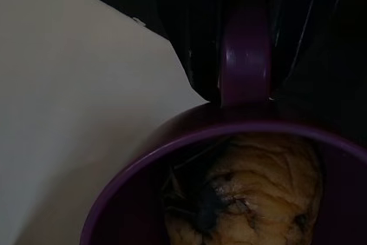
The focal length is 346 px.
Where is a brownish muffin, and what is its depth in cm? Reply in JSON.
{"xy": [243, 217], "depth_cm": 11.2}
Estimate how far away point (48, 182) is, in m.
0.65
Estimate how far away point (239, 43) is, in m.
0.08
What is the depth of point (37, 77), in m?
0.63
